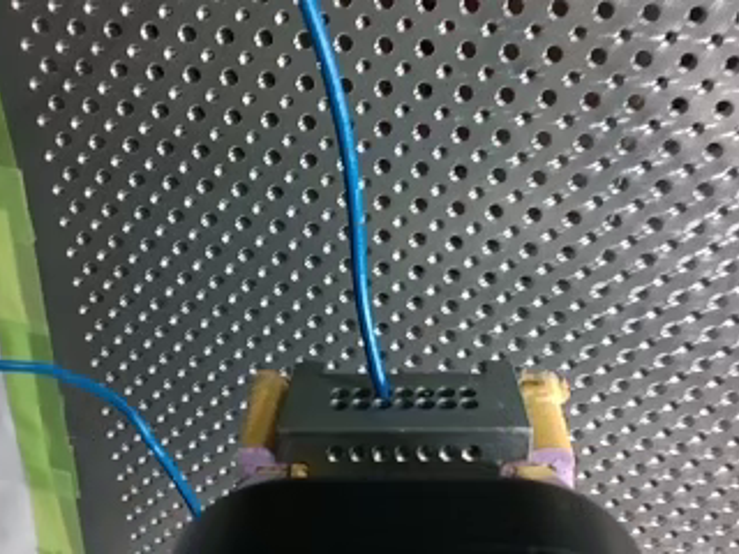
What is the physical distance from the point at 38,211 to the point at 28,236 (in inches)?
0.78

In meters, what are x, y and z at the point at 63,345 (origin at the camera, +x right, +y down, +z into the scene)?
(-0.200, 0.045, 0.465)

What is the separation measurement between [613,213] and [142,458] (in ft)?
1.18

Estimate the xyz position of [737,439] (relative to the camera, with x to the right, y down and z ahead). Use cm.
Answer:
(21.6, 9.5, 39.8)

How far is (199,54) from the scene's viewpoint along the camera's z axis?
360mm

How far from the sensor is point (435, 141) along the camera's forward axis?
35.4cm

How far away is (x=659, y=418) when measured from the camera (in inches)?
15.75

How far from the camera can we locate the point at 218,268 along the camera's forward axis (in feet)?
1.36

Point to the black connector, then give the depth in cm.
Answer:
(402, 435), 11.0 cm

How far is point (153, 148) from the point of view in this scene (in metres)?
0.39

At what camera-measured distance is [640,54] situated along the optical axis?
319mm

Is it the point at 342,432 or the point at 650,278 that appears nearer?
the point at 342,432

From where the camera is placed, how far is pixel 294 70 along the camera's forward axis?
353 mm

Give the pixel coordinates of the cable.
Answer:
(354, 231)

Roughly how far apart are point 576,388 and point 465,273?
9.8 centimetres

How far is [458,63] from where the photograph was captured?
336 mm

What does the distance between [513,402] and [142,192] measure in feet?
1.09

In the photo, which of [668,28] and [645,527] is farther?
[645,527]

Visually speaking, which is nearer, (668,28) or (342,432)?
(342,432)
